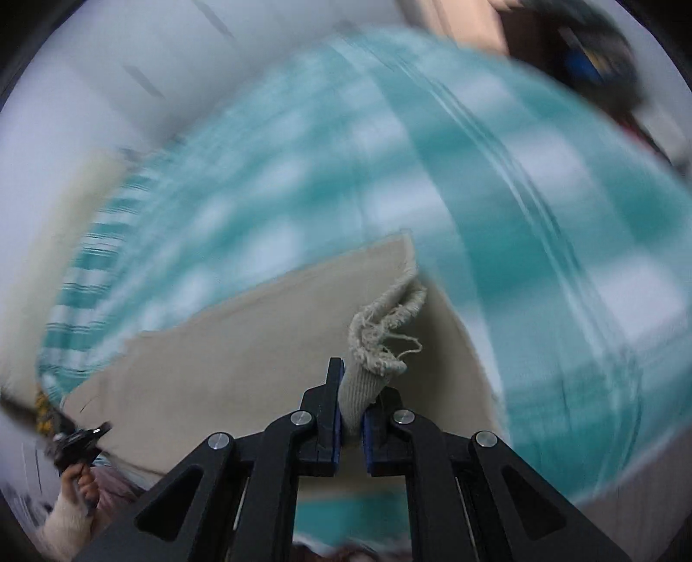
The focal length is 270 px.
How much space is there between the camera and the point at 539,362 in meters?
0.141

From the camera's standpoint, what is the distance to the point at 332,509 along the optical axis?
0.139 metres

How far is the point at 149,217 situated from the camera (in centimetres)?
75.2

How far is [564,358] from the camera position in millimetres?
131

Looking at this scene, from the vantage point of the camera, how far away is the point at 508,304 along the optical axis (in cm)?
17.5

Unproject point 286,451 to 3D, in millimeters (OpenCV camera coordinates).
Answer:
(-17, 42, 63)

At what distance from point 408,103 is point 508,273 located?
1.135 feet

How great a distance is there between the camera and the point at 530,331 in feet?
0.513

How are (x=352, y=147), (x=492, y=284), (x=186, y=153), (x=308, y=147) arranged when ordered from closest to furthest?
(x=492, y=284) < (x=352, y=147) < (x=308, y=147) < (x=186, y=153)

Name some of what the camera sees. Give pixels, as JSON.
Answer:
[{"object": "pants", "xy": [242, 368]}]

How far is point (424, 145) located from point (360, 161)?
91 mm

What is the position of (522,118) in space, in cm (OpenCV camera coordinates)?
(21.6, -22.5, 22.5)

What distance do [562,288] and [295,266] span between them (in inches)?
10.42

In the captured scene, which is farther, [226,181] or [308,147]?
[226,181]

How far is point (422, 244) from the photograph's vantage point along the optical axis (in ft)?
0.762

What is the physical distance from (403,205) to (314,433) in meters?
0.244

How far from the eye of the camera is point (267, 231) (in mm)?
349

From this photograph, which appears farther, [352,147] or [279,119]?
[279,119]
